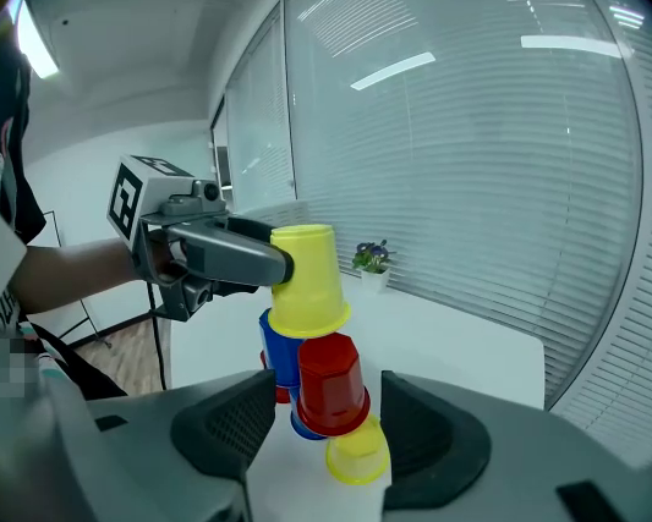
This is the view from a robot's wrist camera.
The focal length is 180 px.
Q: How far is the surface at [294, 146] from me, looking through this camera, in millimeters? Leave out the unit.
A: 782
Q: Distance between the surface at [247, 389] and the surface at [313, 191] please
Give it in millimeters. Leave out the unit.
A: 784
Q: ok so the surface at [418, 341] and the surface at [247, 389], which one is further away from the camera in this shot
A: surface at [418, 341]
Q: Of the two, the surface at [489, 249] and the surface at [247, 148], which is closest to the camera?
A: surface at [489, 249]
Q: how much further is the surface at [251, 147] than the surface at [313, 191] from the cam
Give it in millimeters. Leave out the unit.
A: 359
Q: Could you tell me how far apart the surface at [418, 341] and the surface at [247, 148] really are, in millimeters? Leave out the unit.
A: 1487
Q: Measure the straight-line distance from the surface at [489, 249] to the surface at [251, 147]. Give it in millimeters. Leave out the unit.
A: 1393
